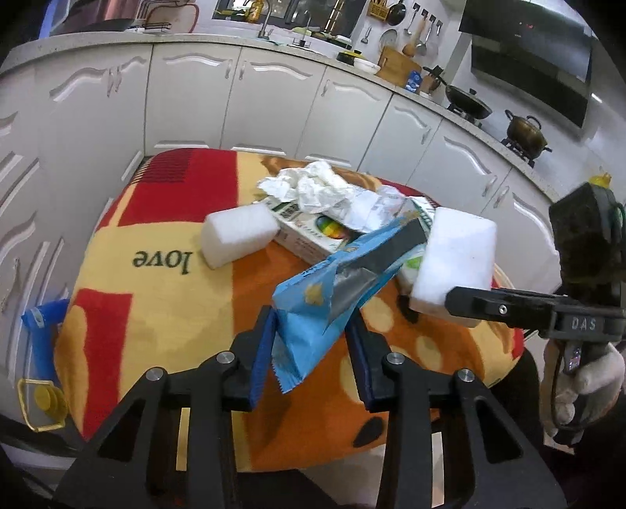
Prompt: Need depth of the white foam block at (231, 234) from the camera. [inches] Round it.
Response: about 7 inches

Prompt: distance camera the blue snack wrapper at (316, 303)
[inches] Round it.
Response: about 4 inches

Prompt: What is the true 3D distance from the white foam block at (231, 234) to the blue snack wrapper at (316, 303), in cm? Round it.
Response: about 10 centimetres

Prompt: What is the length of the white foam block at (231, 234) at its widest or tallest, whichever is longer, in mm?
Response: about 64 millimetres

